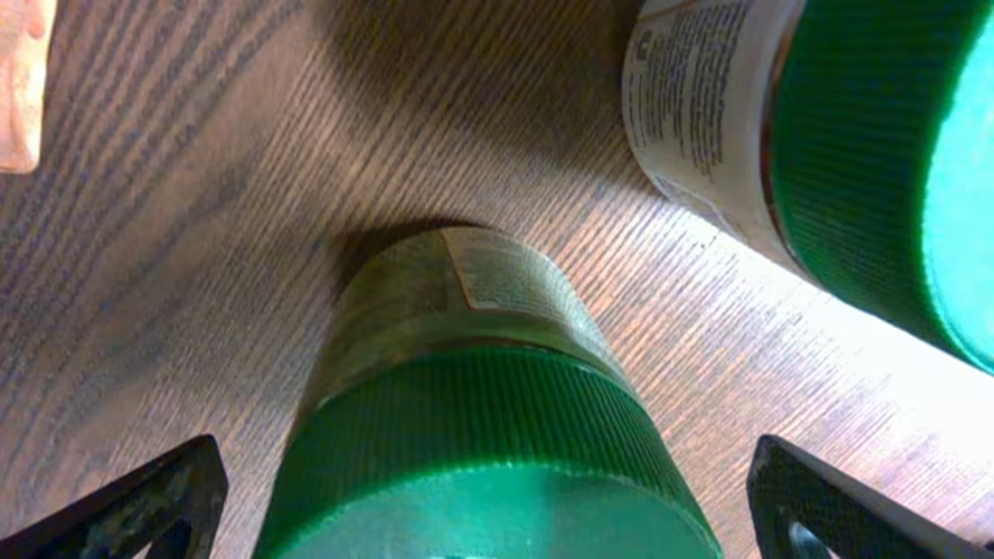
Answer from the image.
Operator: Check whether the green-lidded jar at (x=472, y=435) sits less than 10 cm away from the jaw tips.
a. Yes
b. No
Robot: a
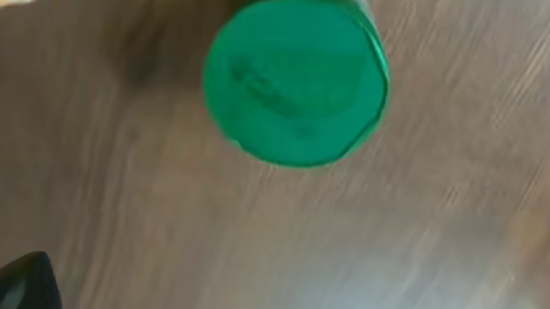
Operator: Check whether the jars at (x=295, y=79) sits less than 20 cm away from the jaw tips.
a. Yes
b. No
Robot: a
